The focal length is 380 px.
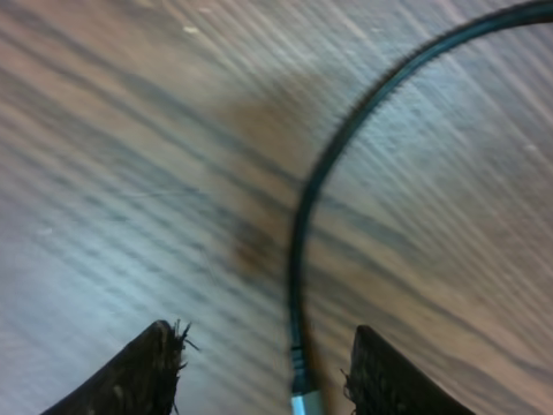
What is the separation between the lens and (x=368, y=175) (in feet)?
0.394

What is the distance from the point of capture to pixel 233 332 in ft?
0.433

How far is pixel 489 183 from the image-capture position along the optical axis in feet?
0.393

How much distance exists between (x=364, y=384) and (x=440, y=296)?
59 millimetres

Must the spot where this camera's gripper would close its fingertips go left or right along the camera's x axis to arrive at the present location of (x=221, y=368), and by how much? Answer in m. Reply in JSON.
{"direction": "left", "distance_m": 0.018}

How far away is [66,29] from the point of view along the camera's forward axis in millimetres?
114

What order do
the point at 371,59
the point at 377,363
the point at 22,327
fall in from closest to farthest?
the point at 377,363 < the point at 371,59 < the point at 22,327

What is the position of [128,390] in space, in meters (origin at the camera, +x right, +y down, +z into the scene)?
(-0.025, 0.030, 0.061)

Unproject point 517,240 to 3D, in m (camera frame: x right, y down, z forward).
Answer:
(0.079, 0.011, 0.123)

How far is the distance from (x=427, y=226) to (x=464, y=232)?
0.040 feet

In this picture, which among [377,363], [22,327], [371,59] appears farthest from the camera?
[22,327]

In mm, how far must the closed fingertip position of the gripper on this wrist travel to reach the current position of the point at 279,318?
36

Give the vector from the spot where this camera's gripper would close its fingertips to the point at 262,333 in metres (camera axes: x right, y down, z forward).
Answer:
(-0.003, 0.010, 0.037)

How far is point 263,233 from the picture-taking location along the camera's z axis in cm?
12.5

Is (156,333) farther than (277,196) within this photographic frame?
No

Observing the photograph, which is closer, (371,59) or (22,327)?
(371,59)

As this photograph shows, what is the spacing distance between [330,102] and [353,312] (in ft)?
0.233

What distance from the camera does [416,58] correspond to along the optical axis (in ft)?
0.369

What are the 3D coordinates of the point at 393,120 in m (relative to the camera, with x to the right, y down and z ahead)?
(0.036, -0.027, 0.117)

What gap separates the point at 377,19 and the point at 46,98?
4.20 inches

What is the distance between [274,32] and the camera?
11.3 cm

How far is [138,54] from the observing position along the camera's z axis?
0.377ft

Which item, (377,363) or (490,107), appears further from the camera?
(490,107)

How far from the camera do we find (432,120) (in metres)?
0.117

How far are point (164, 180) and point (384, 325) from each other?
90mm

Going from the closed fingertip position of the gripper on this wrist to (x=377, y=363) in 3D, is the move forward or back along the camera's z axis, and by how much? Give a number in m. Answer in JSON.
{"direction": "back", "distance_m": 0.022}

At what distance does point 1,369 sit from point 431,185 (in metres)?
0.168
